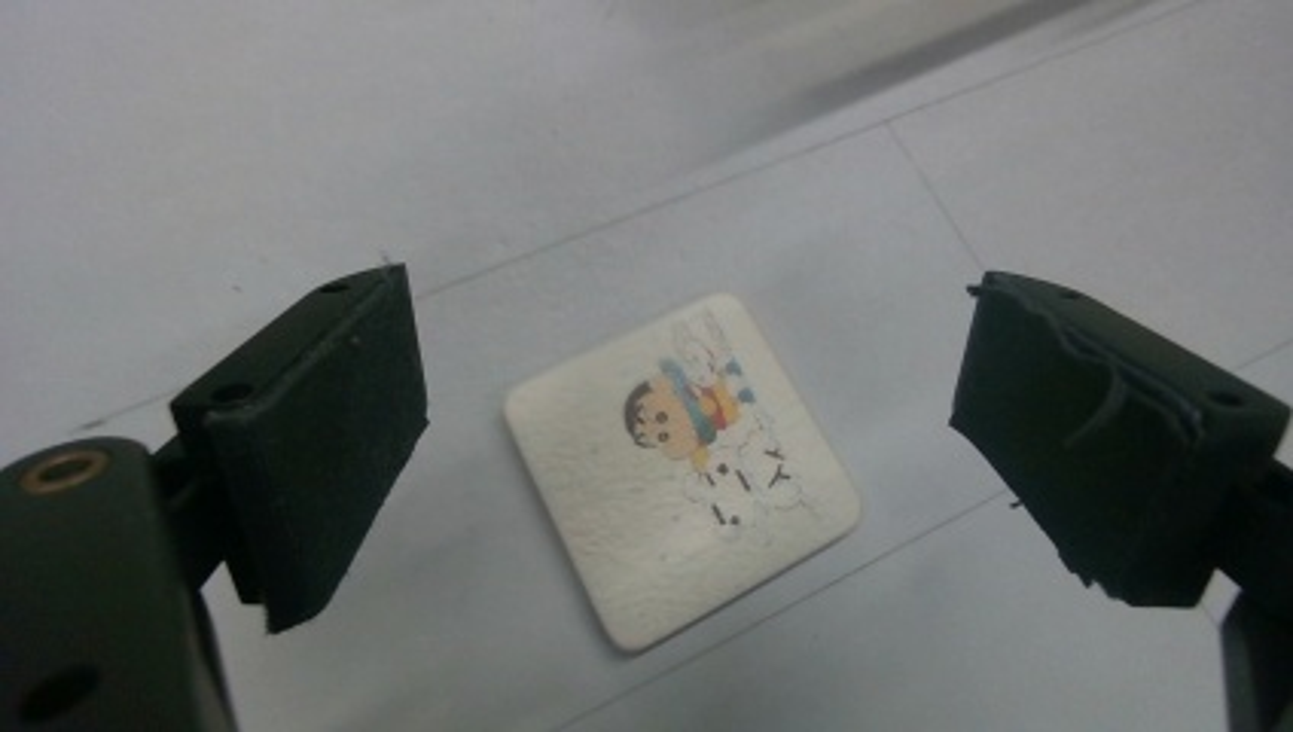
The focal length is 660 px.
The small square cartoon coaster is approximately 5.7 cm in width.
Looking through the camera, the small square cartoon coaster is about 13.4 cm away.
